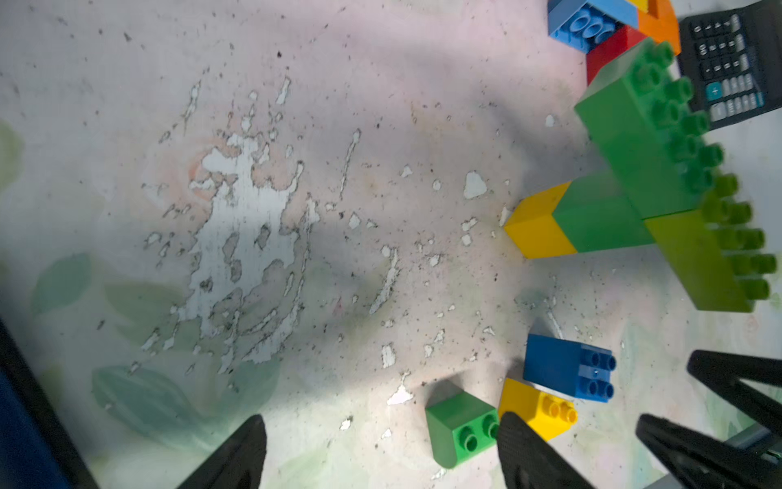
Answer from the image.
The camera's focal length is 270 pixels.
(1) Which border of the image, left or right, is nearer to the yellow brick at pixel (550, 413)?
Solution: right
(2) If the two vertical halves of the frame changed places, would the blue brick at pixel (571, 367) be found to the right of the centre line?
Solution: no
